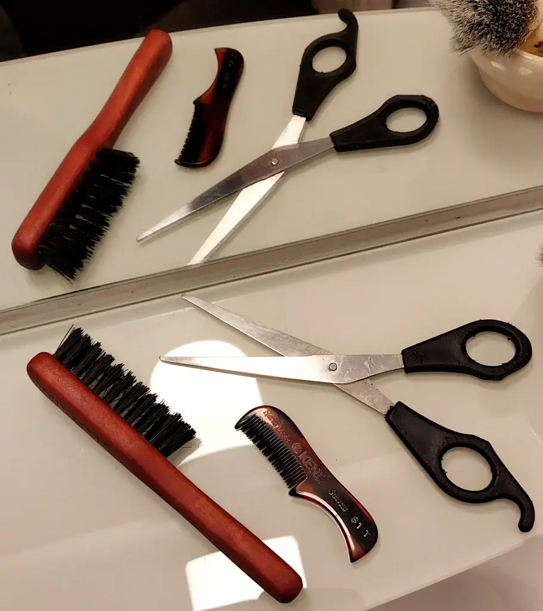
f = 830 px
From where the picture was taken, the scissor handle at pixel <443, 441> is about 32 cm away.
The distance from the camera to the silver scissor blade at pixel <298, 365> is 33 cm.
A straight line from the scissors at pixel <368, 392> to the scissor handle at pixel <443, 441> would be 3 cm long.
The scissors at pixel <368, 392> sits 33 cm from the camera.
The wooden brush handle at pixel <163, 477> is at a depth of 31 cm.
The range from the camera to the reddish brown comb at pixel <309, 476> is 32 cm.
